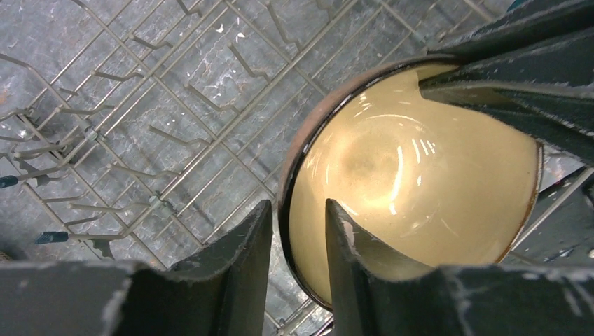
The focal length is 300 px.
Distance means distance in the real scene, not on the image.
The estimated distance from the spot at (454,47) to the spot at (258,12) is 28.5 cm.
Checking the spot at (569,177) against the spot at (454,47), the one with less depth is the spot at (454,47).
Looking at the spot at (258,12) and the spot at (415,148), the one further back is the spot at (258,12).
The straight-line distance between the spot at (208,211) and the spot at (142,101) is 14.8 cm.
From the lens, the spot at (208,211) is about 34.5 cm away.
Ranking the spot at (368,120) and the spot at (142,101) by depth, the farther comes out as the spot at (142,101).
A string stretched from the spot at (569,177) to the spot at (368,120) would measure 30.9 cm.
